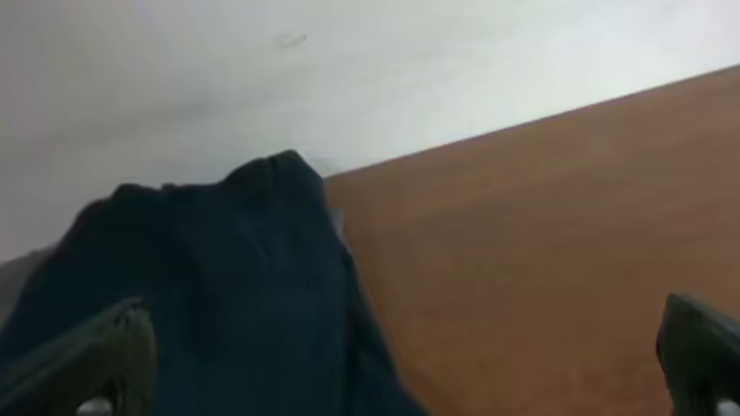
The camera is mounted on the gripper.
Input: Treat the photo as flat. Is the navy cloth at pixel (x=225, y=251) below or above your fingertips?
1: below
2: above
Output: 2
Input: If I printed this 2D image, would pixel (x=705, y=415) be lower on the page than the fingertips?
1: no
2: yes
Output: 2
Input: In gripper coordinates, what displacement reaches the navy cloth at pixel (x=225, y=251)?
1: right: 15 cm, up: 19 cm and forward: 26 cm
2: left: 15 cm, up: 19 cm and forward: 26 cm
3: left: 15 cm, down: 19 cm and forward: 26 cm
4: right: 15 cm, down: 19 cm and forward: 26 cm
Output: 3
